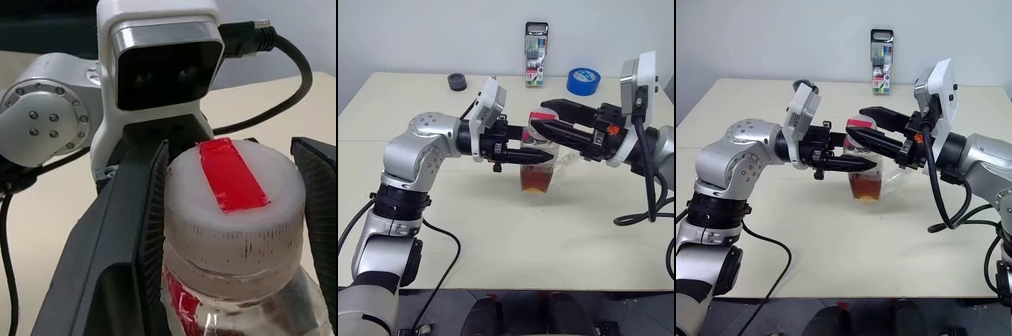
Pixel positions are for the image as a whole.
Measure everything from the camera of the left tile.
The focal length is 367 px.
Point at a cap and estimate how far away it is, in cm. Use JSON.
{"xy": [234, 206], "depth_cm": 8.2}
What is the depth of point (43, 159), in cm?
24.4
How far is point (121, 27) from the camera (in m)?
0.130
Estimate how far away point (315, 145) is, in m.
0.090
